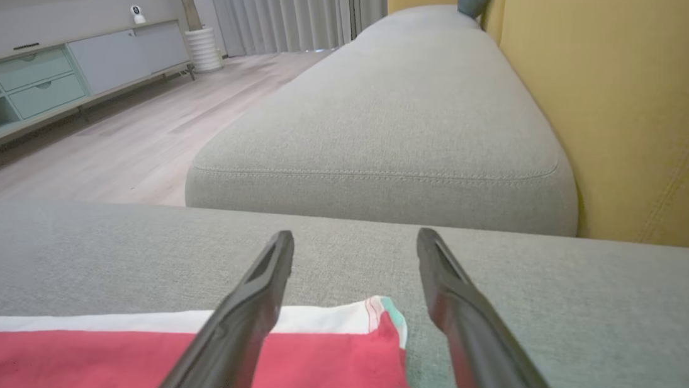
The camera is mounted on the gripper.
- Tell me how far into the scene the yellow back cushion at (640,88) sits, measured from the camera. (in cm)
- 28.4 centimetres from the camera.
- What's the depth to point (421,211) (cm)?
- 36.9 centimetres from the camera.
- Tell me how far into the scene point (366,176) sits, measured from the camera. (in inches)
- About 15.3 inches.
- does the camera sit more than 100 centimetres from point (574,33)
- no
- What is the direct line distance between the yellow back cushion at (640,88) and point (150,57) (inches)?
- Best guess: 115.2 inches.
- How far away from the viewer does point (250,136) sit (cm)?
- Depth: 47.9 centimetres.
